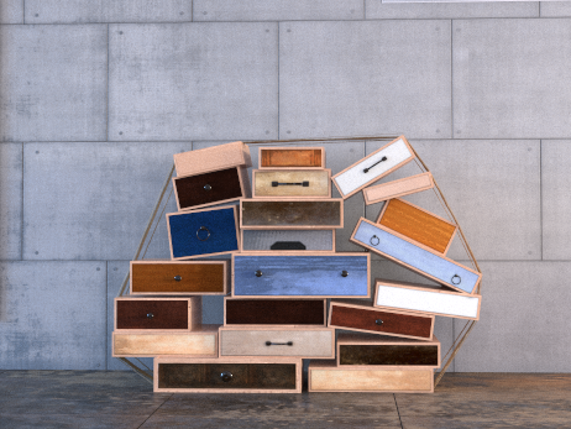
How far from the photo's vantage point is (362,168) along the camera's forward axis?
18.1 feet

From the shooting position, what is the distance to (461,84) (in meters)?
6.28

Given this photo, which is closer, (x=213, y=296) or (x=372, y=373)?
(x=372, y=373)

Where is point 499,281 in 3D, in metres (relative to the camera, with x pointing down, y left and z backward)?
(0.38, -1.22, -6.26)

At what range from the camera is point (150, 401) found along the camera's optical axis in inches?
208

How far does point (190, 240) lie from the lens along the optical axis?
5680 mm

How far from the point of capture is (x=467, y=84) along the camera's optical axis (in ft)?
20.6

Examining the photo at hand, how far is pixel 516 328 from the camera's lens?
625 cm

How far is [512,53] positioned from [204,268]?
7.15 feet

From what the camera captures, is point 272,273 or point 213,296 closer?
point 272,273

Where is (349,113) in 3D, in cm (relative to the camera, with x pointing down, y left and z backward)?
(-59, -37, -631)

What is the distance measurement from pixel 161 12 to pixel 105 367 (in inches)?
82.5

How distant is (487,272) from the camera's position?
6265 mm

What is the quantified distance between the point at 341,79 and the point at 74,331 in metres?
2.14

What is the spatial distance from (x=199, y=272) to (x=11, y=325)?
4.66 feet

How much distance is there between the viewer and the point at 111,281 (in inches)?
252

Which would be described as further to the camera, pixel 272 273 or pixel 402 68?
pixel 402 68

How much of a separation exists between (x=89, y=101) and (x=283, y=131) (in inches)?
45.4

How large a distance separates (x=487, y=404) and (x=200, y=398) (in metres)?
1.37

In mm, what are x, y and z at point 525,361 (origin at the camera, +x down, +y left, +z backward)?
(836, -1369, -6246)

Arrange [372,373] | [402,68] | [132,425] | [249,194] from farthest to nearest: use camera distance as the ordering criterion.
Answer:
[402,68] → [249,194] → [372,373] → [132,425]

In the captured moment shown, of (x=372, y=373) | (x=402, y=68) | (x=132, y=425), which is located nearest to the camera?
(x=132, y=425)

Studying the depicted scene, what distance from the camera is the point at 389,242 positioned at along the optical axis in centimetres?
557
